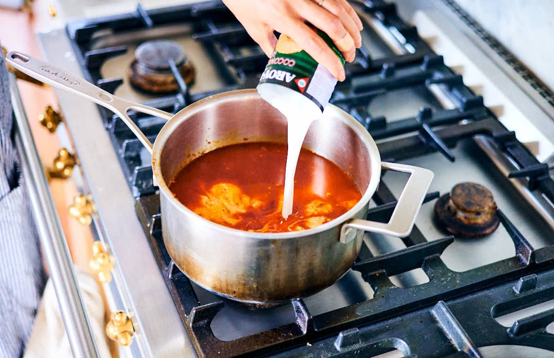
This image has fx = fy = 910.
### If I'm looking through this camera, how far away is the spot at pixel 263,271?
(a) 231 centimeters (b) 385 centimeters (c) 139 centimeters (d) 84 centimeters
(d)

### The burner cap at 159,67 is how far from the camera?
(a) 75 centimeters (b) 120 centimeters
(b)

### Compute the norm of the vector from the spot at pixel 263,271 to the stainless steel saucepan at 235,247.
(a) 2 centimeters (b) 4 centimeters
(b)

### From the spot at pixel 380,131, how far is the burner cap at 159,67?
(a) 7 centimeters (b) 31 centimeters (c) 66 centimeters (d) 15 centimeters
(b)

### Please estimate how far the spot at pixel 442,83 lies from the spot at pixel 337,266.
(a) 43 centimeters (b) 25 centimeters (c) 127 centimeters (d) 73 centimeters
(a)

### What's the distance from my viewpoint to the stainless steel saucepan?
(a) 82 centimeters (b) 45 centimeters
(a)

